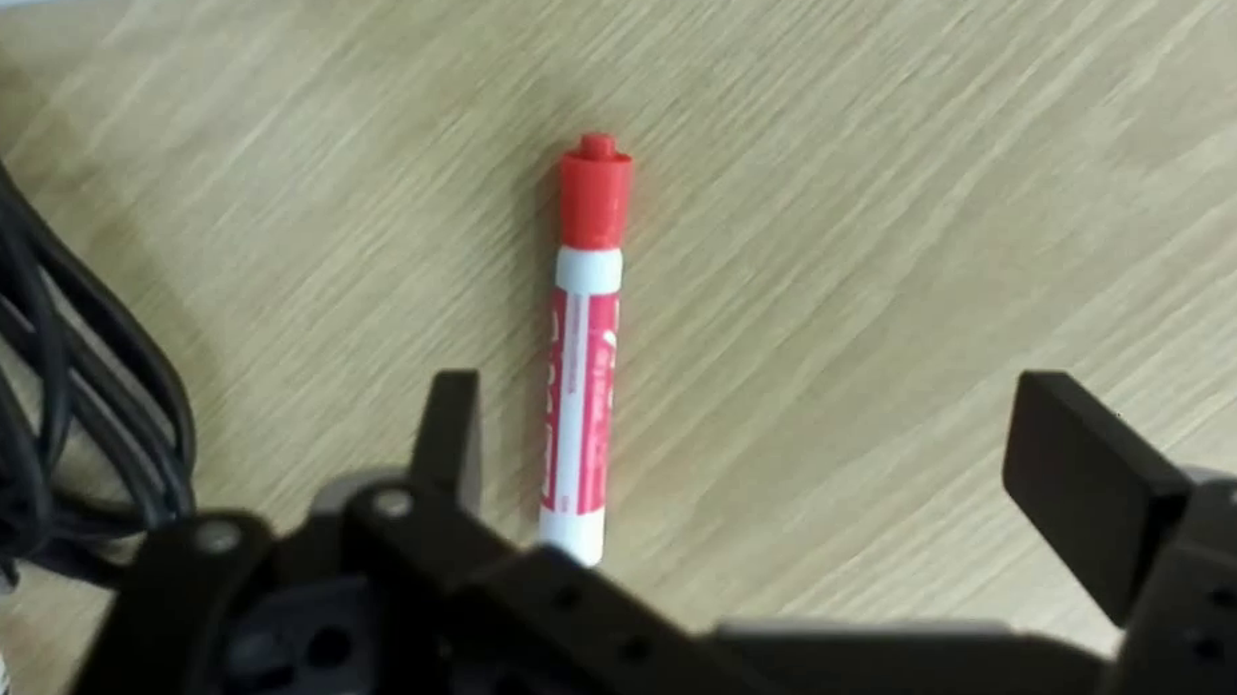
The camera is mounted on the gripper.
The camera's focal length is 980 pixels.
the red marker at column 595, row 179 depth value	23.6 cm
